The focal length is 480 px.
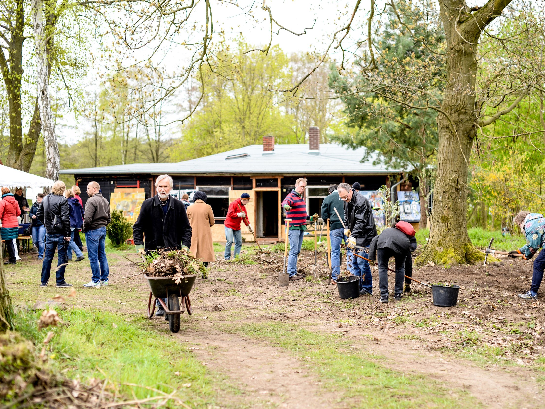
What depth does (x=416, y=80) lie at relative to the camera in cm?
1036

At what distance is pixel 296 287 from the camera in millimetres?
9749

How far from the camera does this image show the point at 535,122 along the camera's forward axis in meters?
22.1

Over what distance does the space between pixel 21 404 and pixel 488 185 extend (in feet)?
67.0

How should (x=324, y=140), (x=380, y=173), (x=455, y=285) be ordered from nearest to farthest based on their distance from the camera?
(x=455, y=285)
(x=380, y=173)
(x=324, y=140)

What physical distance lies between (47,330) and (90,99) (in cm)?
3234

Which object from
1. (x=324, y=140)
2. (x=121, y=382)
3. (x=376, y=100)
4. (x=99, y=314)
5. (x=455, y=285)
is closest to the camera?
(x=121, y=382)

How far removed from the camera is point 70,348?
4.24m

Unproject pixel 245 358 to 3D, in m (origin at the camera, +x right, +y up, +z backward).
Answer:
(-0.27, -1.58, -4.93)

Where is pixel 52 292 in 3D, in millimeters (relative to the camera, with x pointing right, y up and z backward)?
(-3685, -1474, -8180)

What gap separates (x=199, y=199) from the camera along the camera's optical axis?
10456mm

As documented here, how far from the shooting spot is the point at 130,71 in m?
8.35

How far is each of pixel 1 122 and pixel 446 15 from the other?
17323mm

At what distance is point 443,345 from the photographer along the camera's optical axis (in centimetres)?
560

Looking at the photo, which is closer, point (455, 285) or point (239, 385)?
point (239, 385)

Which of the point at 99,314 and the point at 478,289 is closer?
the point at 99,314

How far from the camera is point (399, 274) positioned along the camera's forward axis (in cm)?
780

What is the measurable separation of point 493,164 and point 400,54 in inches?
184

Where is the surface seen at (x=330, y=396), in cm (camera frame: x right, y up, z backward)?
(47, -157, -392)

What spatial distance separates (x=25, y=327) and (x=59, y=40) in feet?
51.4

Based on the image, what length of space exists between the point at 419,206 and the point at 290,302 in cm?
1311

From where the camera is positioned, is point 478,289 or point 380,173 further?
point 380,173

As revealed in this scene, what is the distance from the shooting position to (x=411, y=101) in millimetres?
11825
